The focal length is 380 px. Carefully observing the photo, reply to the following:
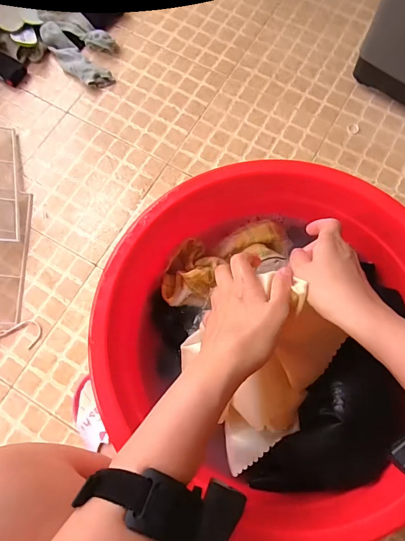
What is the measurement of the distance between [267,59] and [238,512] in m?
1.06

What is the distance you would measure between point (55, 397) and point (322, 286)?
65.4cm

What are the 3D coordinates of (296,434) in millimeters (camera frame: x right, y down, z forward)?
(102, 178, 417)

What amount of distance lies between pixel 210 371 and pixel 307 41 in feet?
3.41

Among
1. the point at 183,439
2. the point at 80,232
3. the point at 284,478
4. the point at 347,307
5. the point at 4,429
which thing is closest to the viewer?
the point at 183,439

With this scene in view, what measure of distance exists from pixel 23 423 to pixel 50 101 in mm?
777

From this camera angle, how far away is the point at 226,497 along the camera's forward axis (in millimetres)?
283

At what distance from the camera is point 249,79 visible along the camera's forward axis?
1.00 metres

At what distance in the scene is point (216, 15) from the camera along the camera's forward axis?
106.6cm

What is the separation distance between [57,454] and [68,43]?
1.04 metres

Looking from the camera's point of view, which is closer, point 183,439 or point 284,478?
point 183,439

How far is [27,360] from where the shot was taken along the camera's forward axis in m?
0.81

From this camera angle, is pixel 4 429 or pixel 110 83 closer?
pixel 4 429

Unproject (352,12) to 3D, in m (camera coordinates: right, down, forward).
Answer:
(0.410, -0.706, 1.052)

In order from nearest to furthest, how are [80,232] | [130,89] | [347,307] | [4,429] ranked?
[347,307] → [4,429] → [80,232] → [130,89]

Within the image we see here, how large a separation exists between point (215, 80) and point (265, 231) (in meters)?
0.68

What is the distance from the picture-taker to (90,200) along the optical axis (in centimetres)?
91.6

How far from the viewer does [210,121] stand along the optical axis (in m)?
0.97

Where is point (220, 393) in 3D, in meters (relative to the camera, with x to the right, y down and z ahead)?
(0.014, 0.096, 0.301)

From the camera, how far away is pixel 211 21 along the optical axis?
3.479 feet

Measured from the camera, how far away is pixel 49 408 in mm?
785

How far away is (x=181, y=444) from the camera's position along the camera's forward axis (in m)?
0.28

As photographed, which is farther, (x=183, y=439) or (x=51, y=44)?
(x=51, y=44)
